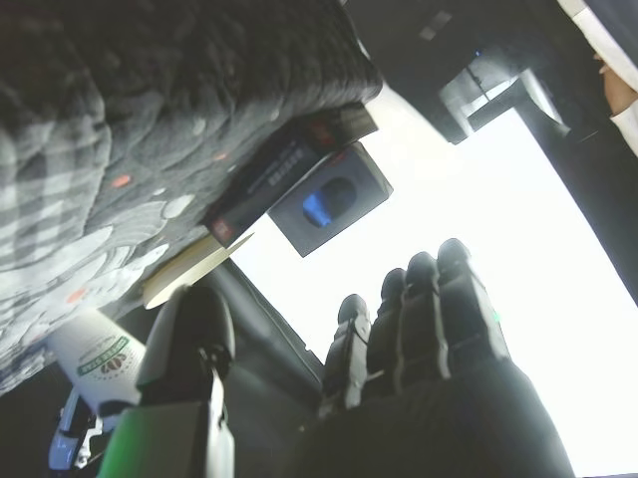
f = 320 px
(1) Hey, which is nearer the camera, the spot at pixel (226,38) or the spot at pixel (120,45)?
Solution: the spot at pixel (120,45)
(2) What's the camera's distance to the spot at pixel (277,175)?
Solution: roughly 24.4 cm
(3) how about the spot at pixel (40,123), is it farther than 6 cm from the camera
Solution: yes
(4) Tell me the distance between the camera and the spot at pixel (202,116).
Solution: roughly 14.5 cm
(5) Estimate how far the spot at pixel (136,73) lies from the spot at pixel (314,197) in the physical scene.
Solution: roughly 15.9 cm
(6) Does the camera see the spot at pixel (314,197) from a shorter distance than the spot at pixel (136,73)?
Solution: no
